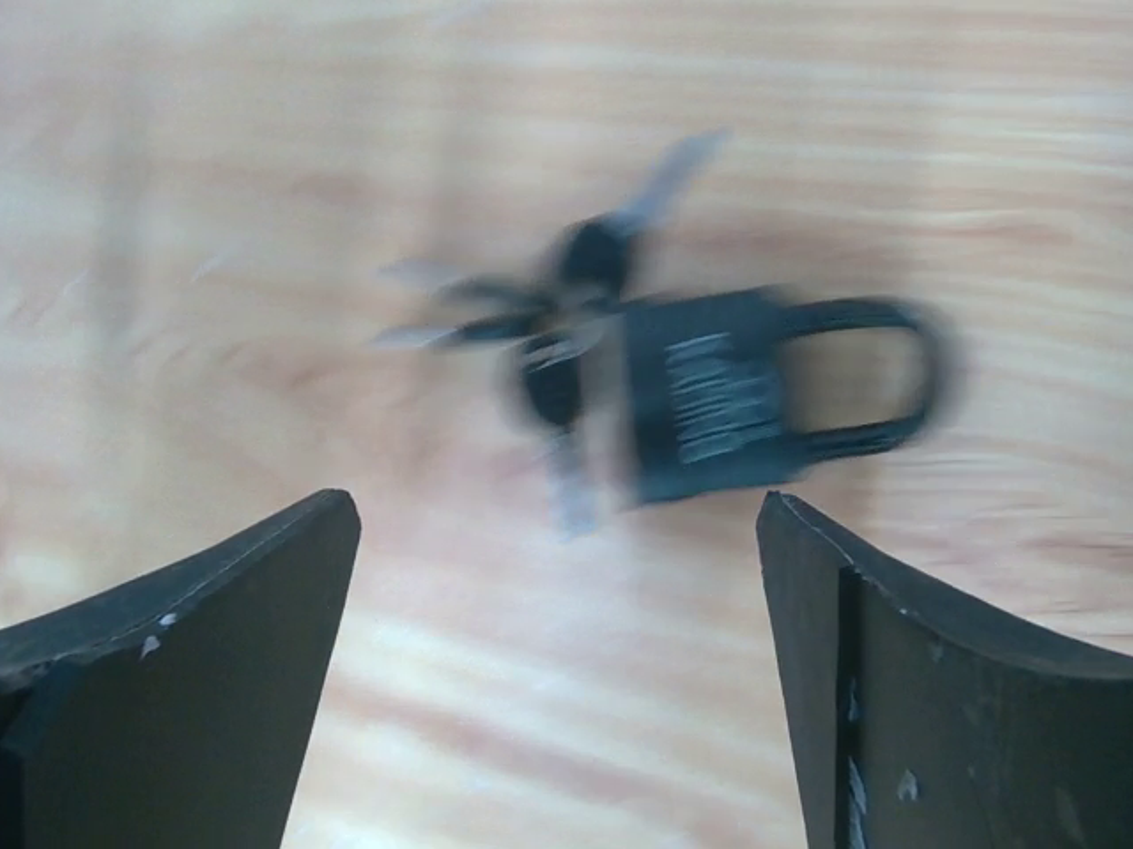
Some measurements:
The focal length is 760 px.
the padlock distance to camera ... 20 centimetres
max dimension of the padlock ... 8 centimetres
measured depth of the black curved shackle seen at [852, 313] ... 20 centimetres
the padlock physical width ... 5 centimetres
